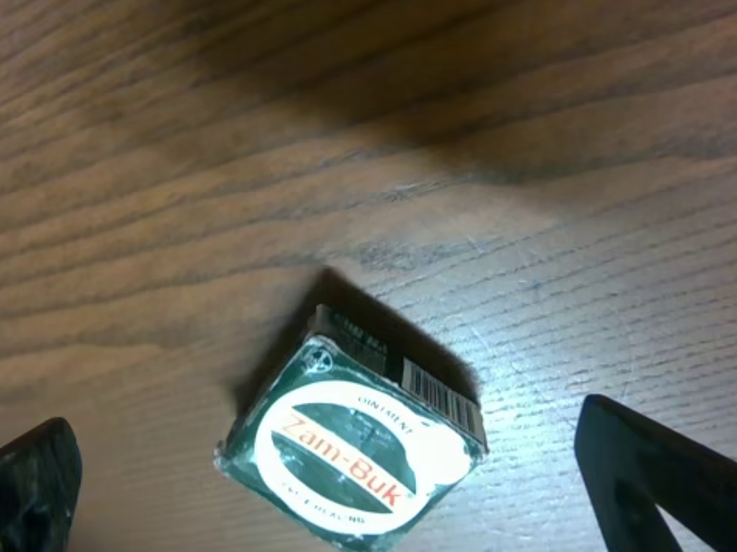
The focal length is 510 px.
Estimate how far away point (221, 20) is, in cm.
14.5
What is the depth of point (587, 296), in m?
0.146
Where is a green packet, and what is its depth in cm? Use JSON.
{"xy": [356, 442], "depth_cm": 14.8}
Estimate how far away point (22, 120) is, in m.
0.167
